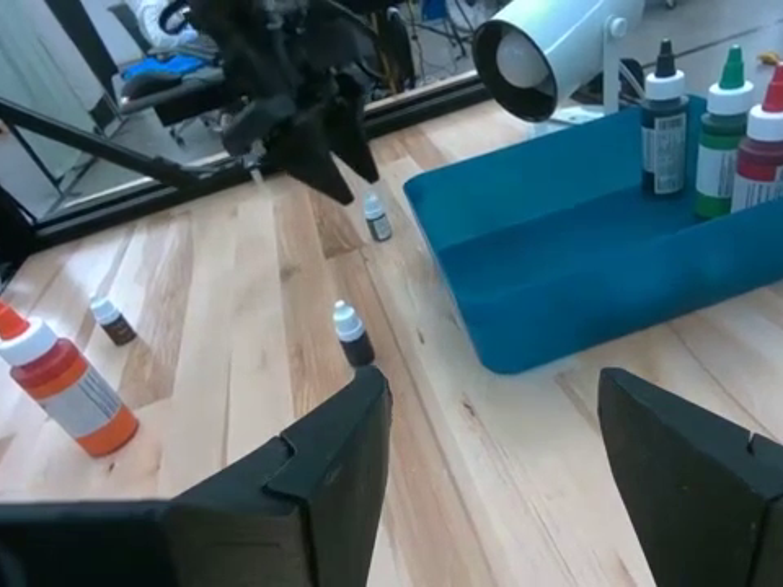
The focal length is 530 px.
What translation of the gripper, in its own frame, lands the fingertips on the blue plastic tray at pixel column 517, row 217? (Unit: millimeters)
Shift 51 mm right, 42 mm down and 358 mm forward.
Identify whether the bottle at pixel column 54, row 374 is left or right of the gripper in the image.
Left!
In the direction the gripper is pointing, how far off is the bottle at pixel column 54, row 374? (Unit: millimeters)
About 175 mm.
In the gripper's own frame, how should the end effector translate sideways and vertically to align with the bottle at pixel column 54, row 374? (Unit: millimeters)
In the gripper frame, pointing the fingers straight at the bottle at pixel column 54, row 374 calls for a shift of 241 mm left and 95 mm down.
